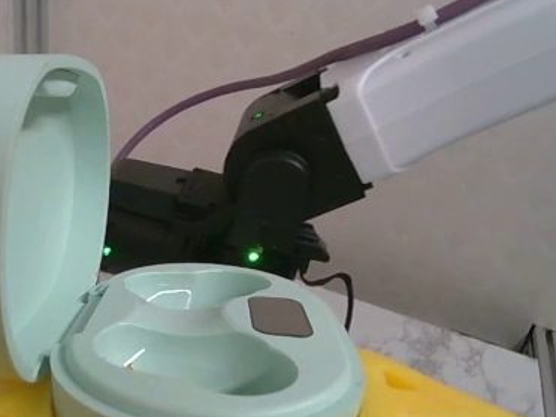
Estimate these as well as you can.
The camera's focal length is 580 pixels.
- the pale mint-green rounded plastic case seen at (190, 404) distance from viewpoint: 5.8 cm
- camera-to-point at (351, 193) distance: 30.2 cm
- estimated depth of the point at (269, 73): 72.1 cm
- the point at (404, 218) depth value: 73.9 cm
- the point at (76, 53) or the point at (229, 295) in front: the point at (229, 295)
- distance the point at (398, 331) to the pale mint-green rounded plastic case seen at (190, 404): 64.7 cm
